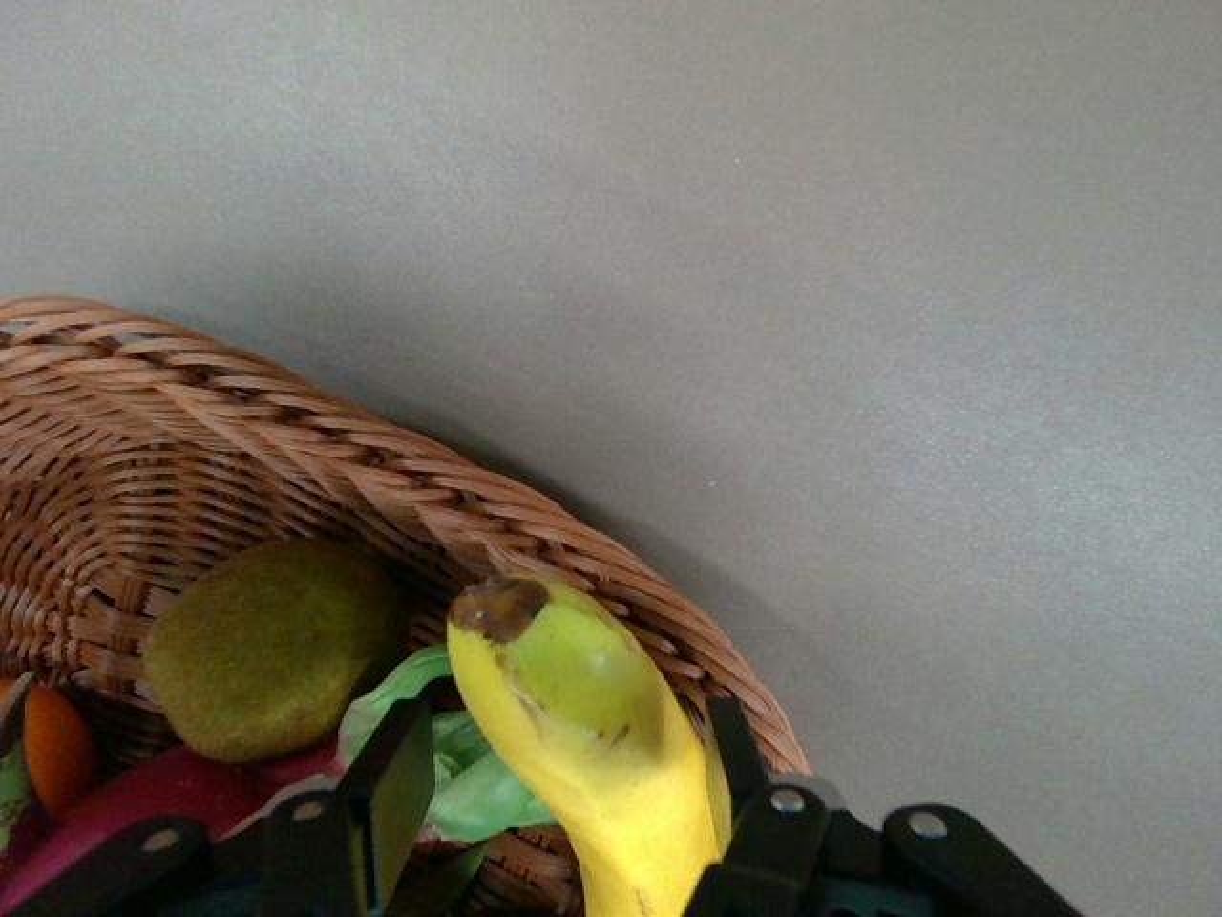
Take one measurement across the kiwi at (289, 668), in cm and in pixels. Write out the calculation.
Physical size ≈ 5.7 cm
Edges: (233, 556), (324, 737)
Size in the image = √((324 − 233)² + (737 − 556)²) = 203 px
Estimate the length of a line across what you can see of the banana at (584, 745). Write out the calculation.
Physical size ≈ 3.4 cm
Edges: (523, 781), (673, 694)
Size in the image = √((673 − 523)² + (781 − 694)²) = 173 px
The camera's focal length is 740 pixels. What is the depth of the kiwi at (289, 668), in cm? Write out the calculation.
Depth = focal length × physical size / size in the image = 740 × 5.7 / 203 = 20.8 cm
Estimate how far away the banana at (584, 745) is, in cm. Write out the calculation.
Depth = focal length × physical size / size in the image = 740 × 3.4 / 173 = 14.5 cm
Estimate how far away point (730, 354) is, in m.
0.225
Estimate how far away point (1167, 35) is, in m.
0.198
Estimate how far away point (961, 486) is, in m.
0.219
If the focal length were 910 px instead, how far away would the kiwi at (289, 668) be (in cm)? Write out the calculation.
Depth = focal length × physical size / size in the image = 910 × 5.7 / 203 = 25.6 cm
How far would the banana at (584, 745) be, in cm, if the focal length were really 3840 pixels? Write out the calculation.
Depth = focal length × physical size / size in the image = 3840 × 3.4 / 173 = 75.5 cm
